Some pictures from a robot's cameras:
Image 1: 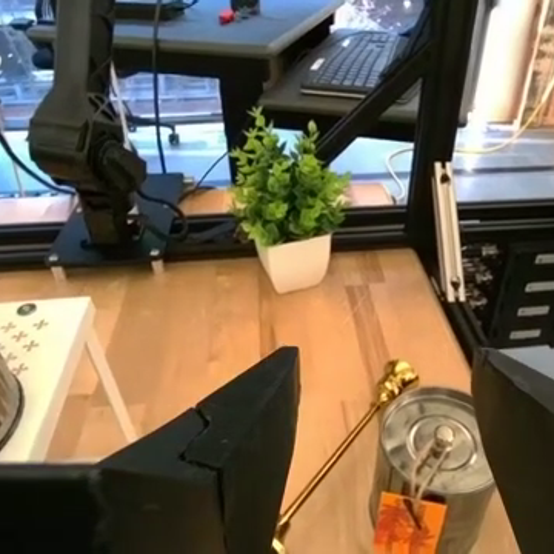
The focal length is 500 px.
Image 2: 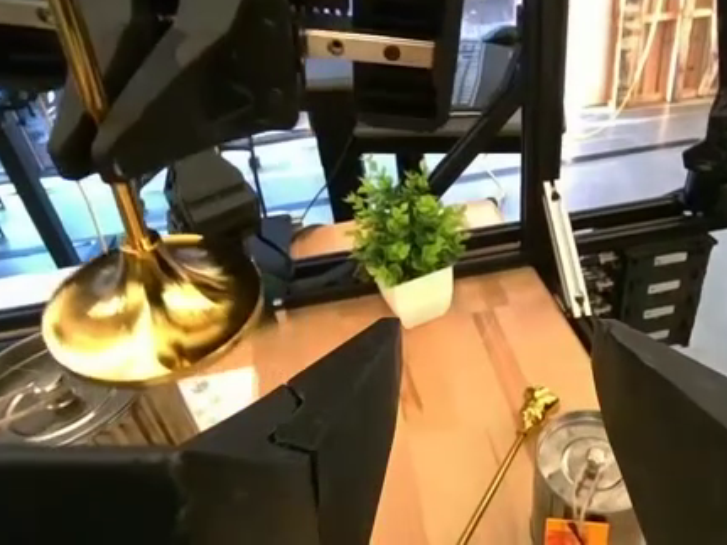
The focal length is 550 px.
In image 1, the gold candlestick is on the right.
